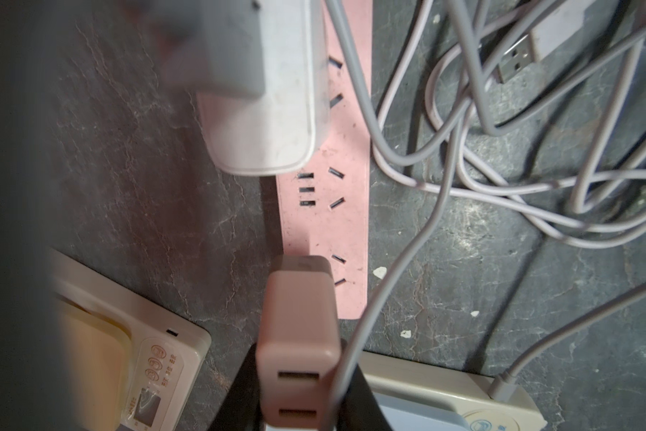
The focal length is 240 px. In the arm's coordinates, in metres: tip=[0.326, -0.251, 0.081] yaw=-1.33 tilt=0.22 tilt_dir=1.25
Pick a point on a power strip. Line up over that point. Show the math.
Power strip: at (350, 225)
Where the gripper would land: (296, 353)
Error right in the picture ≈ 0.019 m
Error up in the picture ≈ 0.035 m
Picture right, in the arm's axes = (cos(yaw), sin(yaw)) = (cos(-1.33), sin(-1.33)) = (0.238, -0.971)
Picture up, in the arm's axes = (-sin(yaw), cos(yaw)) = (0.971, 0.238)
Move = error right × picture right + error up × picture up = 0.019 × (0.238, -0.971) + 0.035 × (0.971, 0.238) = (0.039, -0.010) m
Target = tip + move = (0.326, -0.251) + (0.039, -0.010) = (0.365, -0.261) m
Distance to move = √(0.039² + (-0.010)²) = 0.040 m
Lined up before moving (within 0.02 m)? 0.040 ≥ 0.02, so no
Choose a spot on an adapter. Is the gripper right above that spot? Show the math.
Adapter: at (298, 311)
Where the gripper would land: (296, 353)
Error right in the picture ≈ 0.002 m
Error up in the picture ≈ 0.025 m
Picture right, in the arm's axes = (cos(yaw), sin(yaw)) = (cos(-1.33), sin(-1.33)) = (0.238, -0.971)
Picture up, in the arm's axes = (-sin(yaw), cos(yaw)) = (0.971, 0.238)
Move = error right × picture right + error up × picture up = 0.002 × (0.238, -0.971) + 0.025 × (0.971, 0.238) = (0.025, 0.004) m
Target = tip + move = (0.326, -0.251) + (0.025, 0.004) = (0.351, -0.247) m
Distance to move = √(0.025² + 0.004²) = 0.025 m
Lined up (within 0.02 m)? 0.025 ≥ 0.02, so no
